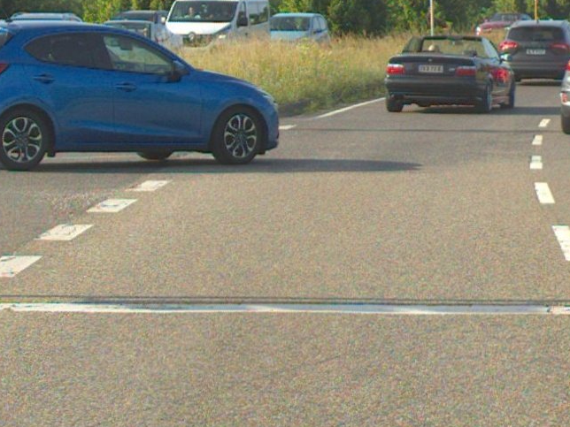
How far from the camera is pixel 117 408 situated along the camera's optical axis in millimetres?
12006

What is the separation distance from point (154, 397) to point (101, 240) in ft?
27.5

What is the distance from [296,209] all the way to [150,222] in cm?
183

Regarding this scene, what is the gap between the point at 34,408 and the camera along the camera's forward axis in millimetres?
12053

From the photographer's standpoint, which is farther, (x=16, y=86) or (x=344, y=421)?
(x=16, y=86)

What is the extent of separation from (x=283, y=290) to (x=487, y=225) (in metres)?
5.50

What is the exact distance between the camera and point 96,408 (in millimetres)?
12004

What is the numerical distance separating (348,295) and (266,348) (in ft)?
8.81

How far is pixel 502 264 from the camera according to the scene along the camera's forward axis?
1883 cm

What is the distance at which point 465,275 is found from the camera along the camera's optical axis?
59.6ft

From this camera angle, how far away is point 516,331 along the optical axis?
49.2 ft

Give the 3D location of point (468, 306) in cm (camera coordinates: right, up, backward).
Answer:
(99, -50, -1636)

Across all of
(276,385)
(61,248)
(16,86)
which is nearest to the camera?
(276,385)

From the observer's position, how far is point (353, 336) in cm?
1480

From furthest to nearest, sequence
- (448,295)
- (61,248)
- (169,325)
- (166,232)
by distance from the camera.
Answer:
(166,232) > (61,248) > (448,295) > (169,325)

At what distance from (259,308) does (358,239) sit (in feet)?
16.6

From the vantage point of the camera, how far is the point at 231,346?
562 inches

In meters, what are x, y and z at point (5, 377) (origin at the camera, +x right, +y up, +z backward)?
(-1.19, -0.70, -13.00)

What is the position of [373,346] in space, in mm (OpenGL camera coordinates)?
(422, -624, -14409)

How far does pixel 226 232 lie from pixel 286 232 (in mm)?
443

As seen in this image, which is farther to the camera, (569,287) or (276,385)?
(569,287)

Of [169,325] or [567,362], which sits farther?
[169,325]

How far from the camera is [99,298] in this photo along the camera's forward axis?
16562mm
